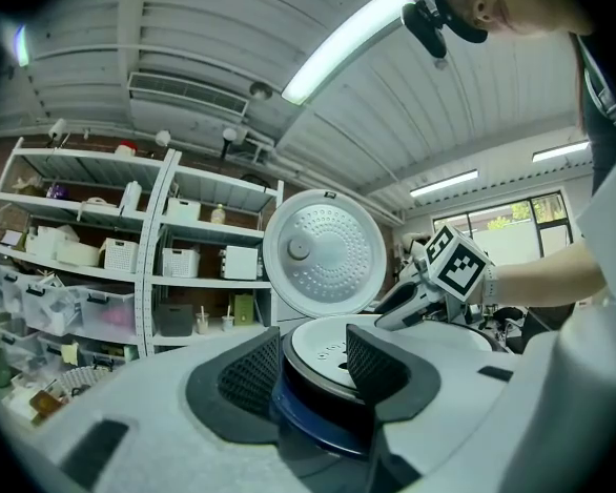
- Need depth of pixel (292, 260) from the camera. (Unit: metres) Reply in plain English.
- From the viewpoint of this photo, pixel (292, 260) is 0.289 metres away.
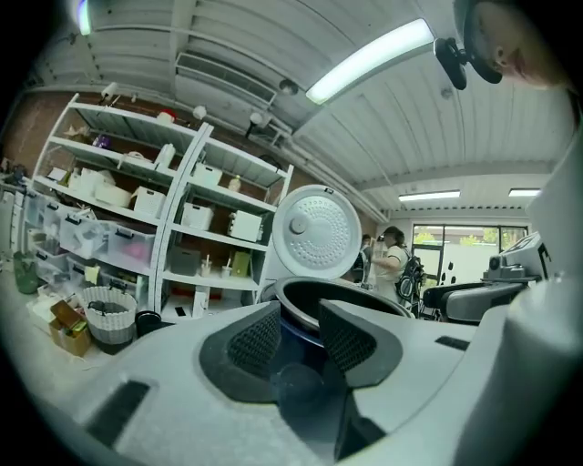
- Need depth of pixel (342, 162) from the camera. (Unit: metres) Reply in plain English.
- From the viewpoint of this photo, pixel (342, 162) is 2.436 metres away.
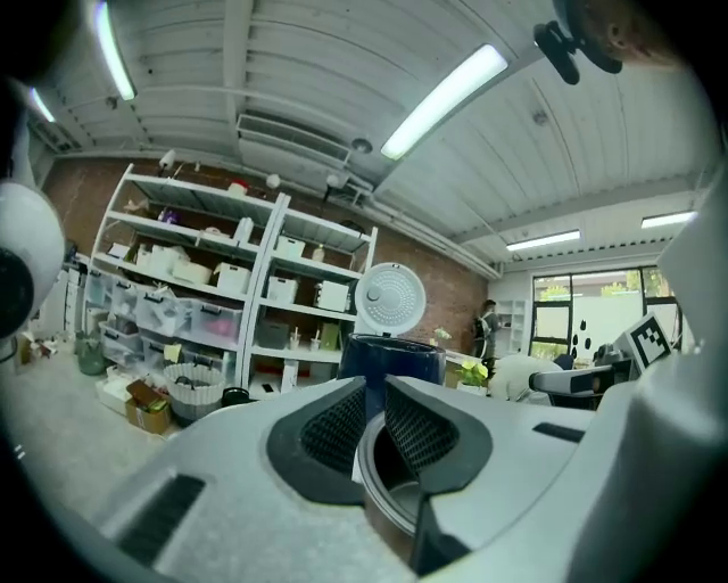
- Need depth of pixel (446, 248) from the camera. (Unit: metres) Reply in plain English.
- From the viewpoint of this photo, pixel (446, 248) is 2.978 metres away.
